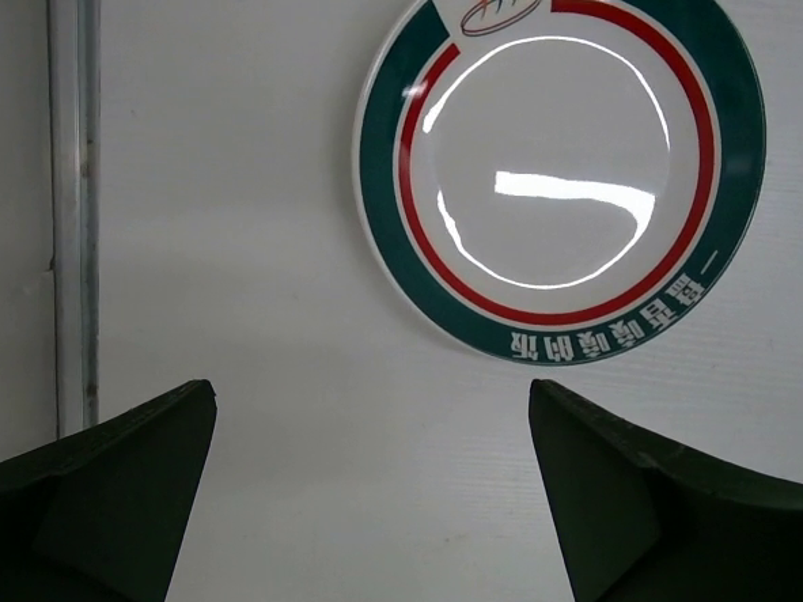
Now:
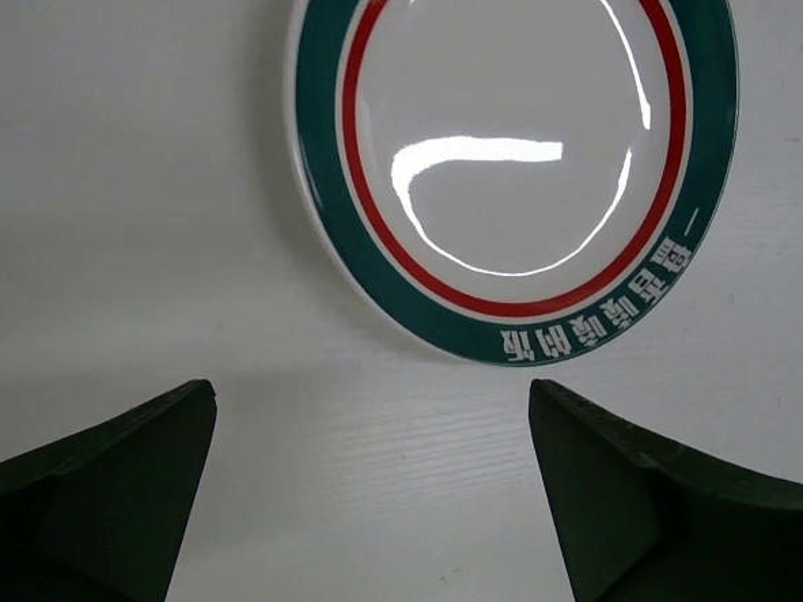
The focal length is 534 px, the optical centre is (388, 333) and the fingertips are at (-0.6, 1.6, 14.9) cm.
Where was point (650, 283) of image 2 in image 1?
[660, 312]
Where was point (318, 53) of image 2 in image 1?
[378, 127]
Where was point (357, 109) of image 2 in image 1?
[411, 163]
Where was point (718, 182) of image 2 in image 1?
[736, 233]
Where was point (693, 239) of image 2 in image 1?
[708, 278]
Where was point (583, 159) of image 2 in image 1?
[607, 199]
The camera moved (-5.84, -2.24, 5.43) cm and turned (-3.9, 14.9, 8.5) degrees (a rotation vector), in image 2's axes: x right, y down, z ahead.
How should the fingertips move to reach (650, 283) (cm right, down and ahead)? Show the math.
In image 1: (660, 312)
Lens distortion: small
With the camera's turn undone = (660, 312) rotated by (3.9, -14.9, -8.5) degrees = (496, 252)
Parallax in x = 496 − 650 = -154 px
Pixels from centre = 496 − 388 = 108 px
Depth = (focal length × move right − pixels from centre × move ahead) / parallax = (534 × (-5.84) − 108 × 5.43) / (-154) = (-3118.56 − 586.44) / (-154) = -3705 / (-154) = 24.1 cm
Right of the camera = (x − centre x) × depth / focal length = (650 − 388) × 24.1 / 534 = 11.8 cm
Down from the camera = (y − centre y) × depth / focal length = (283 − 333) × 24.1 / 534 = -2.3 cm
Offset = (right, down, depth) − fingertips = (11.8, -2.3, 24.1) − (-0.6, 1.6, 14.9) = (12.4, -3.9, 9.2) cm
If I closed now, would that point be between the fingertips? no
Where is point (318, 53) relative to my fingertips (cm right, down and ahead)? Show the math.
In image 1: (378, 127)
Lens distortion: small
With the camera's turn undone = (378, 127) rotated by (3.9, -14.9, -8.5) degrees = (197, 88)
Parallax in x = 197 − 318 = -121 px
Pixels from centre = 197 − 388 = -191 px
Depth = (focal length × move right − pixels from centre × move ahead) / parallax = (534 × (-5.84) − (-191) × 5.43) / (-121) = (-3118.56 − (-1037.13)) / (-121) = -2081.43 / (-121) = 17.2 cm
Right of the camera = (x − centre x) × depth / focal length = (318 − 388) × 17.2 / 534 = -2.3 cm
Down from the camera = (y − centre y) × depth / focal length = (53 − 333) × 17.2 / 534 = -9.0 cm
Offset = (right, down, depth) − fingertips = (-2.3, -9.0, 17.2) − (-0.6, 1.6, 14.9) = (-1.7, -10.6, 2.3) cm
If I closed now, would that point be between the fingertips? no
